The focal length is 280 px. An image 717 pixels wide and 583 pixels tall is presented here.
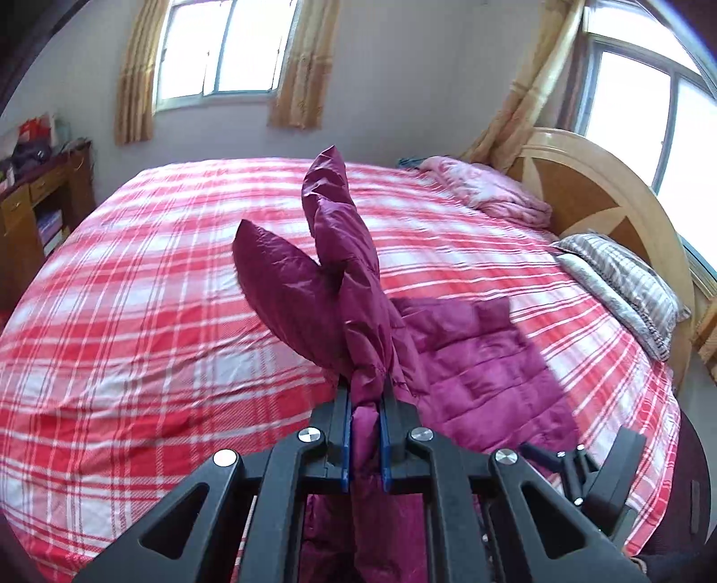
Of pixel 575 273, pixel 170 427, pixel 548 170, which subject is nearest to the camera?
pixel 170 427

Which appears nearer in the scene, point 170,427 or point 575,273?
point 170,427

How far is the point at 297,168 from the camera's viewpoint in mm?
1030

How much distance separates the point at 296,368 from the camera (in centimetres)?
30.6

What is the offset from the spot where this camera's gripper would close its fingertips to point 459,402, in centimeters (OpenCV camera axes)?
(10.3, 6.4, 13.7)

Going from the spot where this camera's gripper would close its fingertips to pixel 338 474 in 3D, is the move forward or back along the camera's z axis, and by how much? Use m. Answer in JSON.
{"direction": "back", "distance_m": 0.065}

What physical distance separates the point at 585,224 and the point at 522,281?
2.575 ft

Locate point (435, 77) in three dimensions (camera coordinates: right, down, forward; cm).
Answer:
(61.9, -193.2, 164.0)

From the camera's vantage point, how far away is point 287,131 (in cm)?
169.4

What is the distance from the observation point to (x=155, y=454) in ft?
0.601

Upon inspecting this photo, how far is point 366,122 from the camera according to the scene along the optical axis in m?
1.805

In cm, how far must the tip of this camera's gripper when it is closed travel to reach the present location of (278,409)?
17.2

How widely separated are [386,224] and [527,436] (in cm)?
57.5

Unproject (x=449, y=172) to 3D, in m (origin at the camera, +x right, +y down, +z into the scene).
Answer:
(0.399, -0.618, 1.099)

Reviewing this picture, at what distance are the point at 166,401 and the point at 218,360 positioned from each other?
0.270 ft

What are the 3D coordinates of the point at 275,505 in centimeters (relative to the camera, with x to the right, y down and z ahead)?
(-1.9, 4.4, 4.8)

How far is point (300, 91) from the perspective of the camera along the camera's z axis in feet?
4.670

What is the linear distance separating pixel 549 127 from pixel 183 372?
1.775 metres

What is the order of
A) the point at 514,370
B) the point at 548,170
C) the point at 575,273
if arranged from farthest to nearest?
the point at 548,170 → the point at 575,273 → the point at 514,370

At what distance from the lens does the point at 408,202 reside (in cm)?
88.1

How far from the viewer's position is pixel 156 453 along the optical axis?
0.605ft

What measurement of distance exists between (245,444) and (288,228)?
0.459m

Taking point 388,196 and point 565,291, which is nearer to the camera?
point 565,291

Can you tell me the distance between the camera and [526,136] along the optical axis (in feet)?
3.635

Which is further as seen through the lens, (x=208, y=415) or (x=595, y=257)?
(x=595, y=257)

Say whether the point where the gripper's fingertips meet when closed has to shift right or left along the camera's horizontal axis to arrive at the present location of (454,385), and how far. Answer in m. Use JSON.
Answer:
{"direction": "right", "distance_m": 0.102}

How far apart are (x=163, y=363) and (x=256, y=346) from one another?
0.407ft
